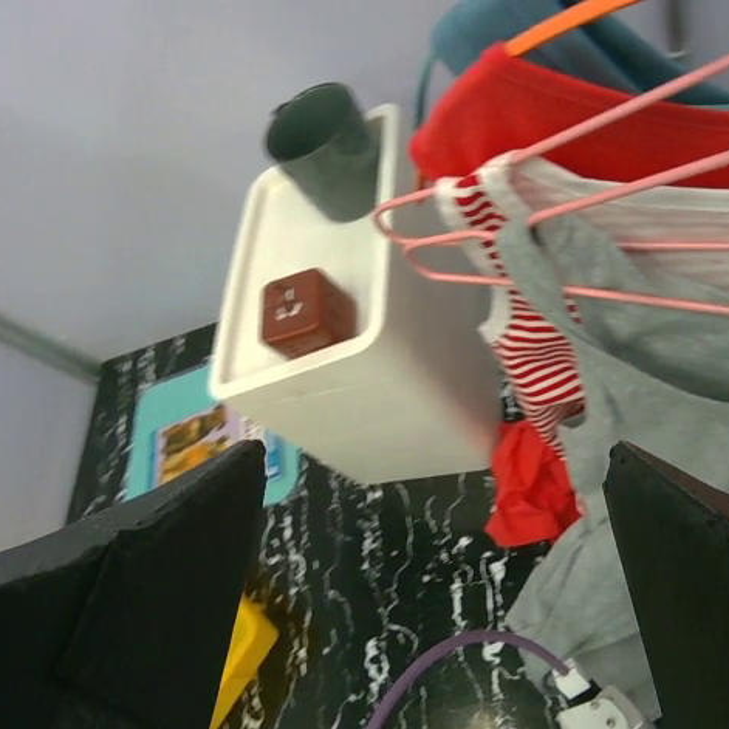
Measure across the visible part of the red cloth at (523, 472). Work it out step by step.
True size ≈ 11.6 cm
Endpoints: (514, 424), (536, 541)
Size in the image = √((536 − 514)² + (541 − 424)²) = 119 px
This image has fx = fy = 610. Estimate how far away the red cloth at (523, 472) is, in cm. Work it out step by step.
Distance from the camera = focal length × true size ÷ size in the image = 610 × 11.6 ÷ 119 = 59.5 cm
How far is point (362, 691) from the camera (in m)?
0.619
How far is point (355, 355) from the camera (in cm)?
45.4
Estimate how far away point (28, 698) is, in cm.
6.6
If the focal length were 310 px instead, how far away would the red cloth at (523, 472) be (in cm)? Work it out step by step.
Distance from the camera = focal length × true size ÷ size in the image = 310 × 11.6 ÷ 119 = 30.2 cm
